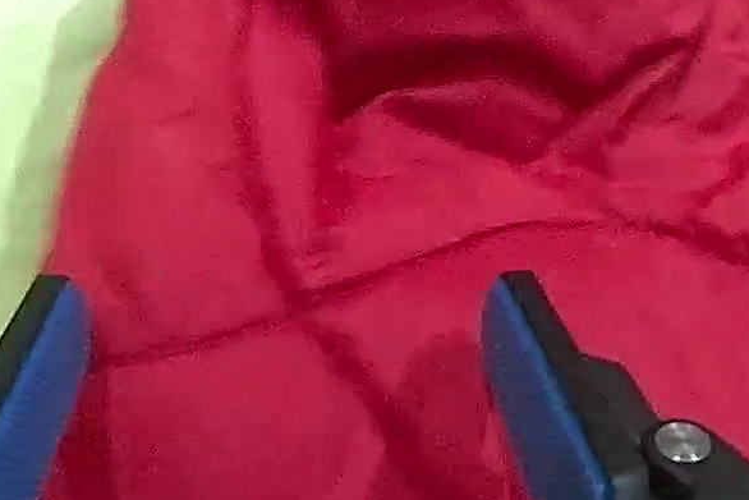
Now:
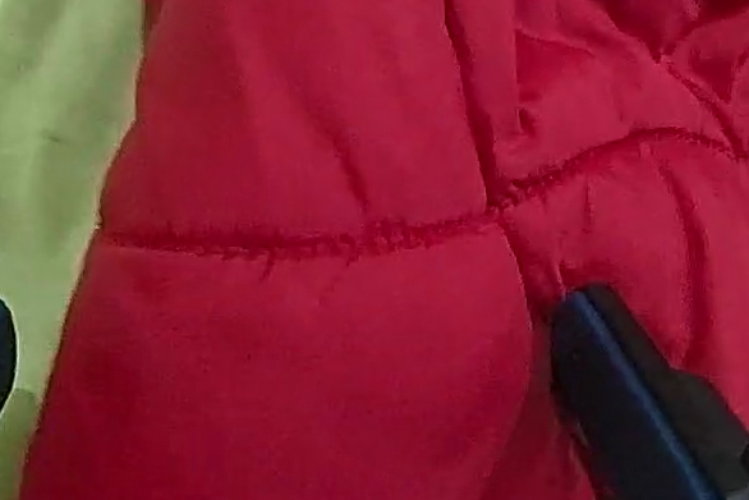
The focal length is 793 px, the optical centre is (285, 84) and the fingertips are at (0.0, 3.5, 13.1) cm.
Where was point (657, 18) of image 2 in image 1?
[506, 131]
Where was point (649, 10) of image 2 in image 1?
[496, 126]
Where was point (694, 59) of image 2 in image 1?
[566, 153]
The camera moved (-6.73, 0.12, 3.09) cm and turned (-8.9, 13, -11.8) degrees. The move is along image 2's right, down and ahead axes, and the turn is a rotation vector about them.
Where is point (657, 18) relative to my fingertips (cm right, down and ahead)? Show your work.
Same point in image 1: (506, 131)
Lens distortion: too large to triangulate
Depth ≈ 14.0 cm
Right of the camera ≈ 7.2 cm
Down from the camera ≈ -1.3 cm
Offset = (right, down, depth) − fingertips = (7.2, -1.3, 14.0) − (0.0, 3.5, 13.1) = (7.2, -4.8, 0.9) cm
Would the fingertips close on that exact spot? no
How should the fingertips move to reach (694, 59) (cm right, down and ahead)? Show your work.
Same point in image 1: (566, 153)
Lens distortion: too large to triangulate
Depth ≈ 14.2 cm
Right of the camera ≈ 8.1 cm
Down from the camera ≈ -0.5 cm
Offset = (right, down, depth) − fingertips = (8.1, -0.5, 14.2) − (0.0, 3.5, 13.1) = (8.1, -4.0, 1.1) cm
Would the fingertips close on that exact spot? no
